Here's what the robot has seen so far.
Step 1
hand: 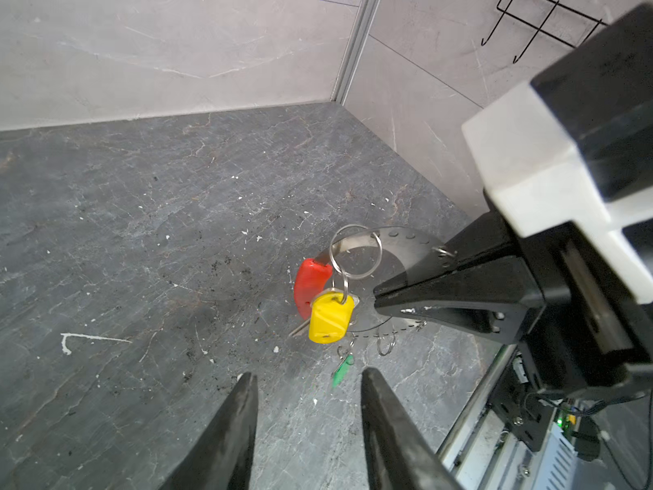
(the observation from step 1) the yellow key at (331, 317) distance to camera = 15 cm
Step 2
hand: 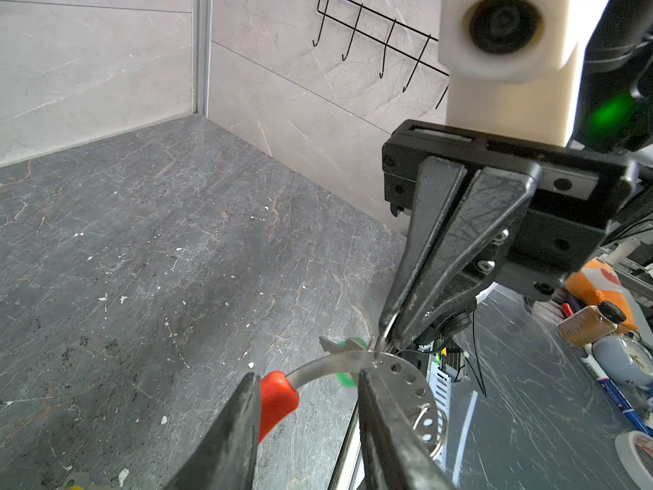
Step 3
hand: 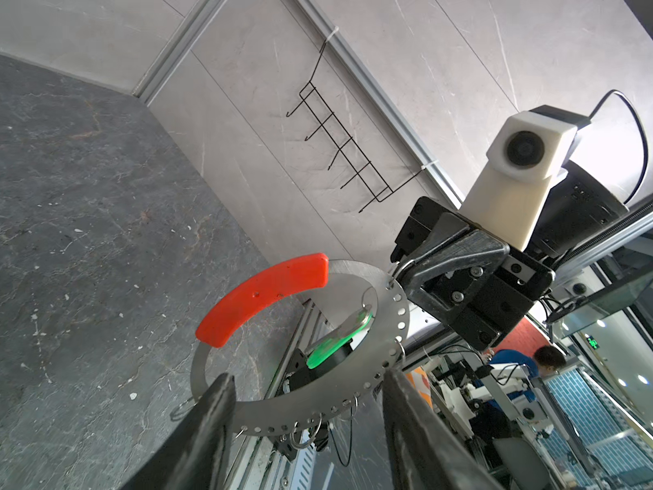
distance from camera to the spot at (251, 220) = 80 cm
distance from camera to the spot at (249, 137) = 75 cm
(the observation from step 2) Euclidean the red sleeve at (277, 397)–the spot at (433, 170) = 11 cm
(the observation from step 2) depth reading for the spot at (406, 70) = 58 cm
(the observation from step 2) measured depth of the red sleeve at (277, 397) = 11 cm
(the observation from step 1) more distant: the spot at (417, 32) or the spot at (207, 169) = the spot at (417, 32)
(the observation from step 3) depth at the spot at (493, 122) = 66 cm
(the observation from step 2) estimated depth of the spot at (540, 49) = 8 cm
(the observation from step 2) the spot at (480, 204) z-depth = 11 cm
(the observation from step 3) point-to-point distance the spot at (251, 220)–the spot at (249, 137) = 22 cm
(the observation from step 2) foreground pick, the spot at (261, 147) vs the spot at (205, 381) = the spot at (205, 381)
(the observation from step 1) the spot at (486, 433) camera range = 38 cm
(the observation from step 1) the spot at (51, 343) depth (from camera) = 27 cm
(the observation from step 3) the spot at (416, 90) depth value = 66 cm
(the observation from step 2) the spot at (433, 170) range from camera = 13 cm
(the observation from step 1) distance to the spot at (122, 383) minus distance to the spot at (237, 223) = -17 cm
